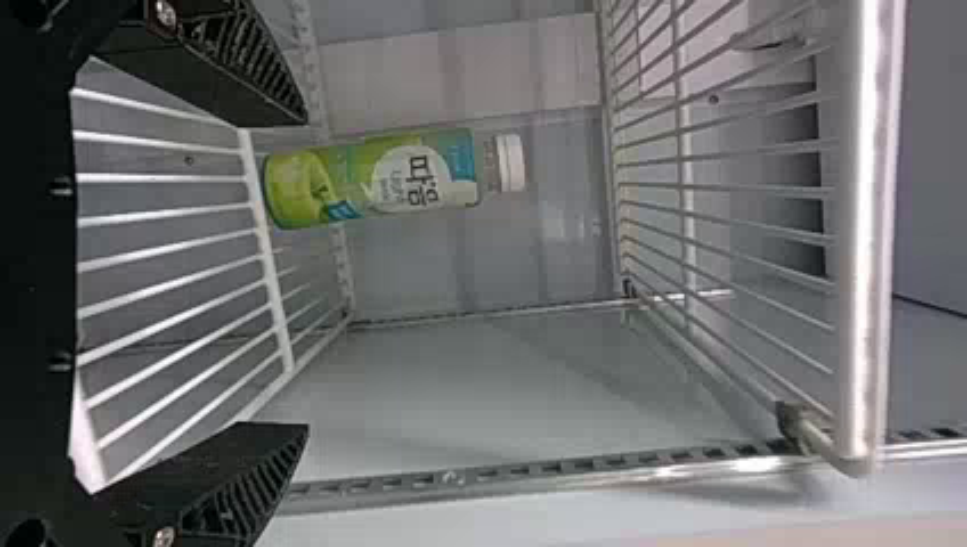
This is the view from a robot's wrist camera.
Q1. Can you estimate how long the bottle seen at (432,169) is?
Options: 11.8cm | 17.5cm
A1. 17.5cm

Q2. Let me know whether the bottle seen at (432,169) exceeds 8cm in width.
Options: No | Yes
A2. No

